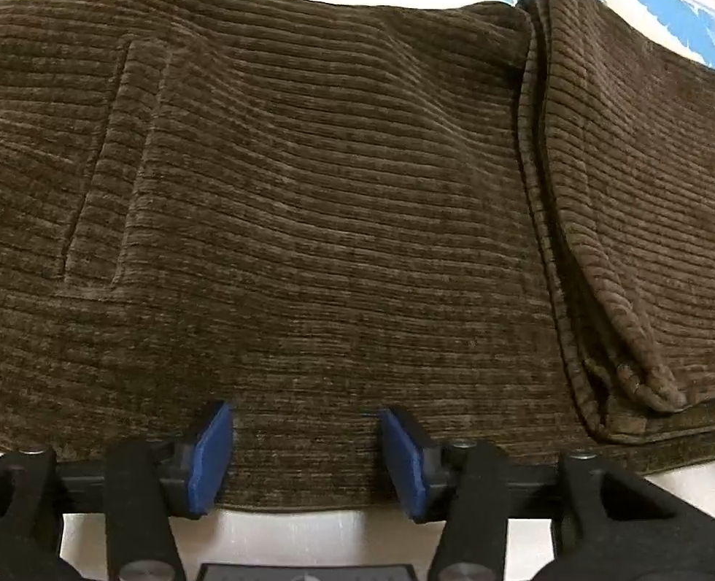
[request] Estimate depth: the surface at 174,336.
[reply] 15.1 cm.
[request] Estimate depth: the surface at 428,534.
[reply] 17.5 cm.
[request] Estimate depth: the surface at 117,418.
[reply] 13.9 cm.
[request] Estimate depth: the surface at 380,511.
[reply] 17.2 cm.
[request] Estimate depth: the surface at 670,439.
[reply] 20.5 cm.
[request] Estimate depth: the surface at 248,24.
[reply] 21.1 cm.
